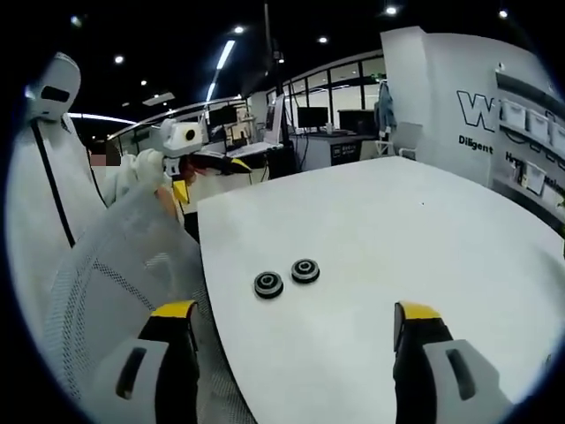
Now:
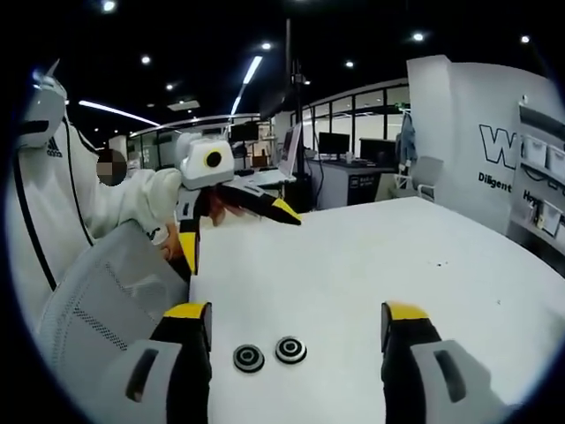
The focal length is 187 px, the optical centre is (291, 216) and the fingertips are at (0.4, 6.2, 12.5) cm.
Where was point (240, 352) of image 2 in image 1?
[260, 278]
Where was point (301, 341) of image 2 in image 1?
[313, 262]
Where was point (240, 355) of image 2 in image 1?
[261, 280]
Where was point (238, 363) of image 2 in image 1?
[259, 288]
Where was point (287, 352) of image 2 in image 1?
[302, 271]
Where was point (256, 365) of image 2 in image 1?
[275, 288]
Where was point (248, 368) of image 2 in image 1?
[268, 292]
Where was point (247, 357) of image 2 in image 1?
[267, 281]
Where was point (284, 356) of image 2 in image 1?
[300, 275]
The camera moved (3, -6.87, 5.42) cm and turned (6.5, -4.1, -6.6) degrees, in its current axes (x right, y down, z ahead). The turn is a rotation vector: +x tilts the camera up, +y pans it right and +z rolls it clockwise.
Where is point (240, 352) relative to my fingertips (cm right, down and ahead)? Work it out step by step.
Same point in image 1: (260, 278)
Lens distortion: too large to triangulate
Depth by eye ~ 20.0 cm
Right of the camera ~ -7.0 cm
Down from the camera ~ 18.7 cm
From the fingertips = (right, down, depth) - fingertips = (-7.0, 18.7, 20.0) - (0.4, 6.2, 12.5) = (-7.4, 12.5, 7.5) cm
Between the fingers? no
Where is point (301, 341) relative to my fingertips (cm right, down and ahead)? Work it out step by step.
Same point in image 1: (313, 262)
Lens distortion: too large to triangulate
Depth by eye ~ 22.1 cm
Right of the camera ~ 1.4 cm
Down from the camera ~ 17.6 cm
From the fingertips = (right, down, depth) - fingertips = (1.4, 17.6, 22.1) - (0.4, 6.2, 12.5) = (1.0, 11.4, 9.6) cm
Between the fingers? no
